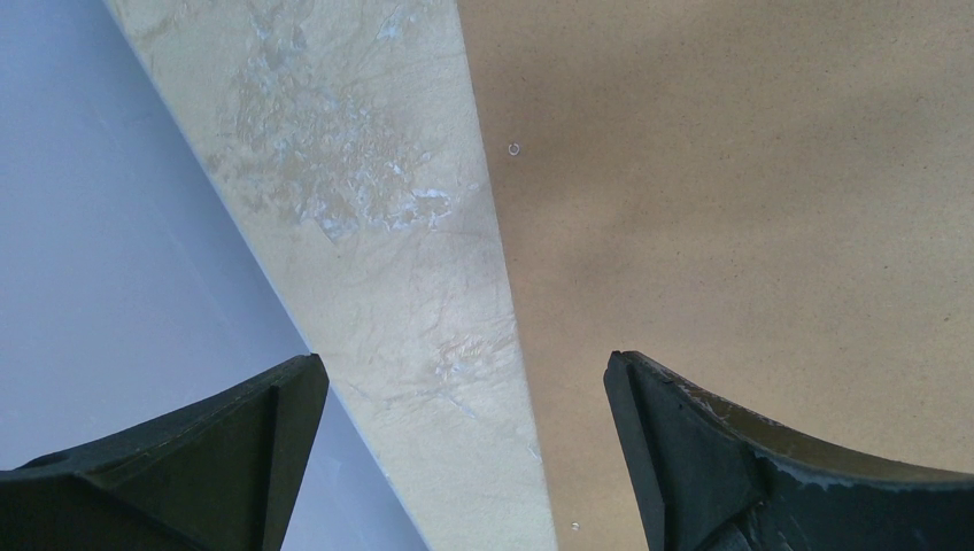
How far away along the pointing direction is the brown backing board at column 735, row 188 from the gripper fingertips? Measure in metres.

About 0.063 m, forward only.

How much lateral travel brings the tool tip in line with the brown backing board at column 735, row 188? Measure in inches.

3.8 in to the right.

